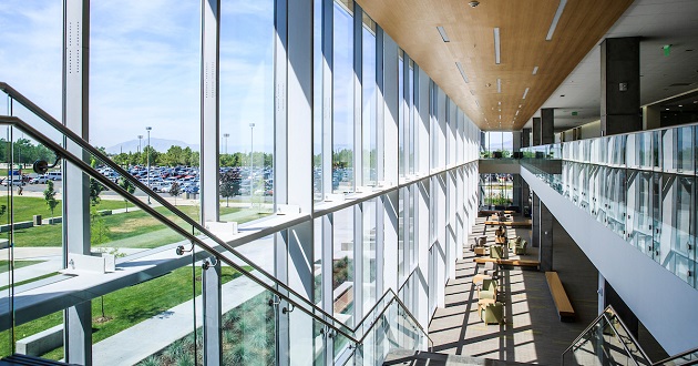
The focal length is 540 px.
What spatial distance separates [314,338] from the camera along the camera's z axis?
16.6ft

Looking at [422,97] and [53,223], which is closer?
[53,223]

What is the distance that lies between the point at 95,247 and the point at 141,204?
1.05 metres

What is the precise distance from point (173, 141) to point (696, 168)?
4.07 m

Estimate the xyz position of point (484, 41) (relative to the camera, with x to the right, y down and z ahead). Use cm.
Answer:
(225, -235, 898)

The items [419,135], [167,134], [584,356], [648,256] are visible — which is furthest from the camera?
[419,135]

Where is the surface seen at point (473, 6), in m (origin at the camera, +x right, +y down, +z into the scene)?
(1.57, -2.23, 6.80)

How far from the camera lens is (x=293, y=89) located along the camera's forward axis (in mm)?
5996

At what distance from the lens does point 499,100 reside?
63.6 ft

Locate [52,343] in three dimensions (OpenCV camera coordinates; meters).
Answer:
(-1.42, 0.77, 2.59)

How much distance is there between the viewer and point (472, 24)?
7.86 meters

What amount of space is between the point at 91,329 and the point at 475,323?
14295mm

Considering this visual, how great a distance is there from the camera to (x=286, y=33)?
602 cm

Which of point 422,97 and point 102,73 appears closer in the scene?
point 102,73

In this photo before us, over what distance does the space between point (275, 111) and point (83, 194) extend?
320 centimetres

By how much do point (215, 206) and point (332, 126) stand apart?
349cm

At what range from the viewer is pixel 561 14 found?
7.32 m

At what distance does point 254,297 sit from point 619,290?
13.8 ft

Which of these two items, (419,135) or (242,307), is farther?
(419,135)

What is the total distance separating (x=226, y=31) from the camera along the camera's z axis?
507cm

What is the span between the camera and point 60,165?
214 cm

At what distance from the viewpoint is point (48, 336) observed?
2480 millimetres

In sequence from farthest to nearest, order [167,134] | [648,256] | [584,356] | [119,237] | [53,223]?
[584,356], [648,256], [167,134], [119,237], [53,223]
